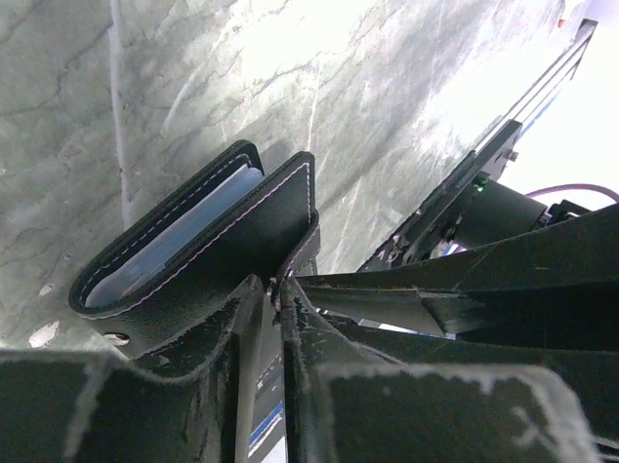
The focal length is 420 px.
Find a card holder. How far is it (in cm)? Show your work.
Position in the image: (252, 236)
Edge pixels: (107, 336), (313, 169)
Span in the image = √((313 - 107)² + (336 - 169)²) = 265 px
True span ≈ 7.8 cm
Depth = focal length × true span / span in the image = 420 × 7.8 / 265 = 12.4 cm
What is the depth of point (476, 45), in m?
0.24
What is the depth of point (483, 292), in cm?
12.6
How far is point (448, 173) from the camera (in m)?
0.33
